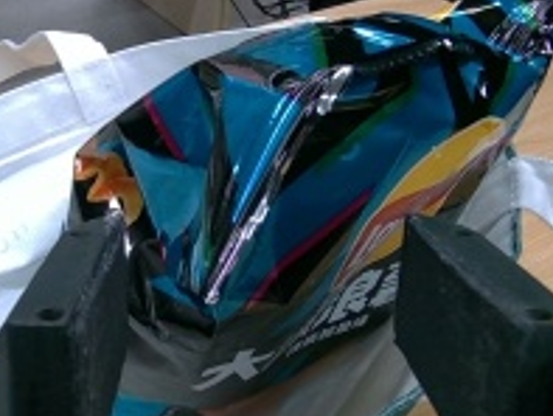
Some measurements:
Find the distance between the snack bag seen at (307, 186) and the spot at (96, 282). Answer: 5.6 cm.
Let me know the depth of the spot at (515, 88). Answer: 15.1 cm.
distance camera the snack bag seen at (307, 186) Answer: 12.5 cm.
